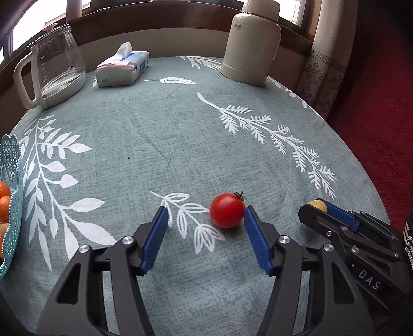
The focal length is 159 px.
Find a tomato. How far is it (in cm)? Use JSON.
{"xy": [227, 211], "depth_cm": 11.7}
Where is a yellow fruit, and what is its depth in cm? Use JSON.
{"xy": [318, 205], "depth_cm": 12.1}
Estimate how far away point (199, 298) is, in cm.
9.1
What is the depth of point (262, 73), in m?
0.324
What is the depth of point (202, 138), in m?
0.193
